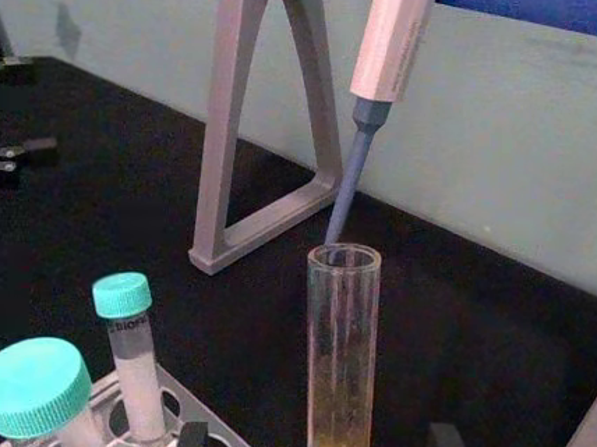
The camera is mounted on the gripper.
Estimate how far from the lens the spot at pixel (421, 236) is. The estimated depth of the spot at pixel (421, 236) from the camera is 46.2 centimeters.
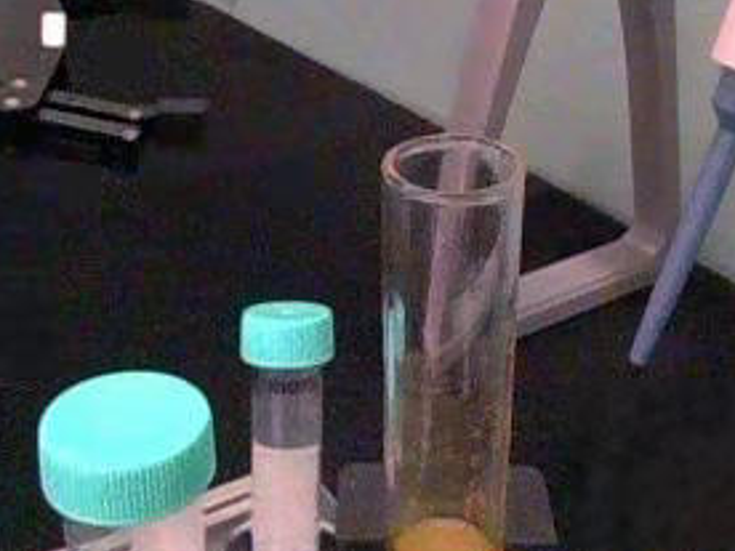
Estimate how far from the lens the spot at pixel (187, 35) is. The estimated depth of the spot at pixel (187, 35) from the camera is 83.6 centimeters.
